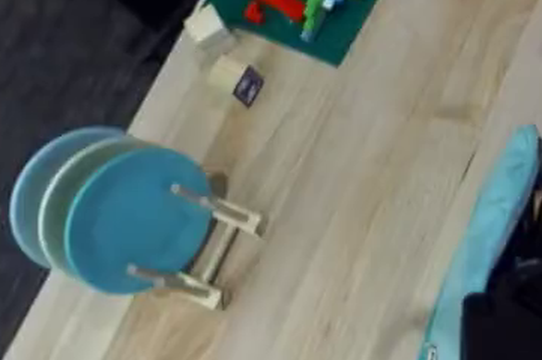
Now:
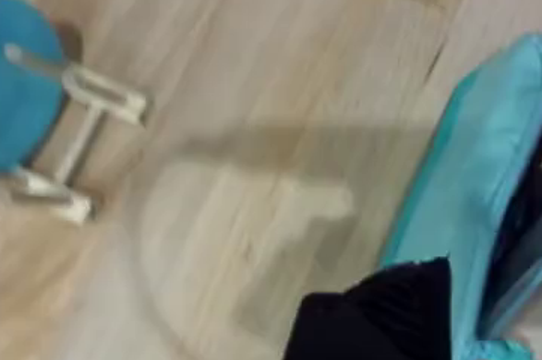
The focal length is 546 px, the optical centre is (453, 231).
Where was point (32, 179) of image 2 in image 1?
[187, 279]
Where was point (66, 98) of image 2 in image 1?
[215, 222]
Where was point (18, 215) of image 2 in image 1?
[180, 307]
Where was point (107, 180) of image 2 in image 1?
[235, 278]
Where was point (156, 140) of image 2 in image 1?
[268, 246]
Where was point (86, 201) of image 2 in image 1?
[218, 292]
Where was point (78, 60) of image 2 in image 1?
[223, 197]
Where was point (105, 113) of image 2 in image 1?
[237, 229]
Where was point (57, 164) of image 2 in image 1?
[204, 268]
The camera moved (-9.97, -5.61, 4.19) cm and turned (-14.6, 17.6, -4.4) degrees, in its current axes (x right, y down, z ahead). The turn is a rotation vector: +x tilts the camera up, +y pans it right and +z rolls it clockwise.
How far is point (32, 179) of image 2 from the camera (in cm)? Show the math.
Match in image 1: (187, 279)
Lens distortion: small
Corrected for the turn = (187, 279) rotated by (14.6, -17.6, 4.4) degrees = (-72, 98)
Parallax in x = -72 - 32 = -104 px
Pixels from centre = -72 - 453 = -525 px
Depth = (focal length × move right - pixels from centre × move ahead) / parallax = (546 × (-9.97) - (-525) × 4.19) / (-104) = (-5443.62 - (-2199.75)) / (-104) = -3243.87 / (-104) = 31.2 cm
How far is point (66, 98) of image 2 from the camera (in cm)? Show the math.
Match in image 1: (215, 222)
Lens distortion: small
Corrected for the turn = (215, 222) rotated by (14.6, -17.6, 4.4) degrees = (-36, 28)
Parallax in x = -36 - 66 = -102 px
Pixels from centre = -36 - 453 = -489 px
Depth = (focal length × move right - pixels from centre × move ahead) / parallax = (546 × (-9.97) - (-489) × 4.19) / (-102) = (-5443.62 - (-2048.91)) / (-102) = -3394.71 / (-102) = 33.3 cm
